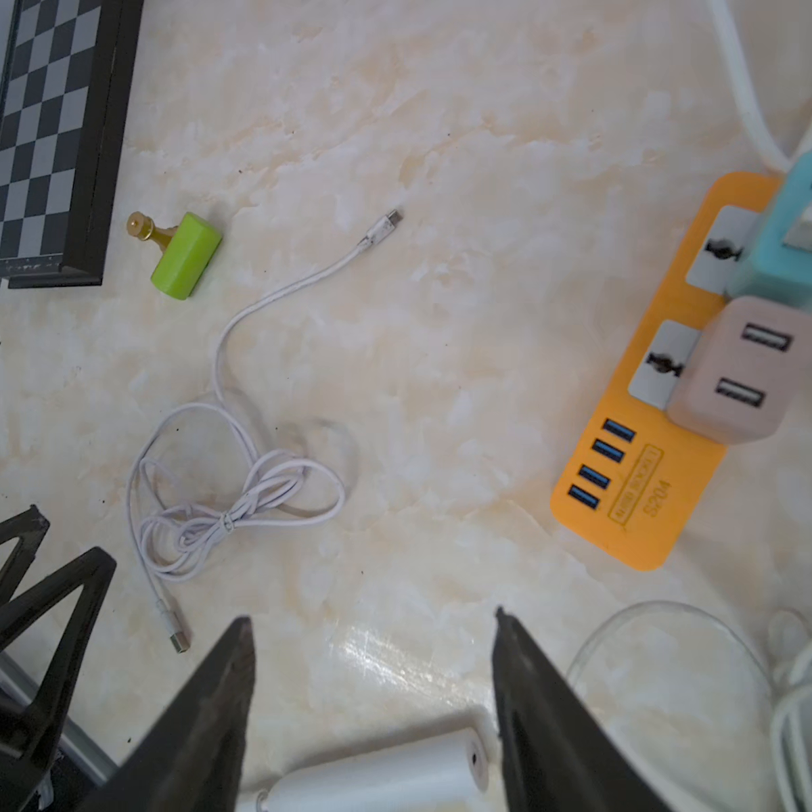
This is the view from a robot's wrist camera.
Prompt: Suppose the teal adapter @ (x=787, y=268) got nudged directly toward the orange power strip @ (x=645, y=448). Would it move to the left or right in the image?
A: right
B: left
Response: B

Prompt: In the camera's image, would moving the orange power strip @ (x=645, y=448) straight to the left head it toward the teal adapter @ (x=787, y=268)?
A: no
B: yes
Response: A

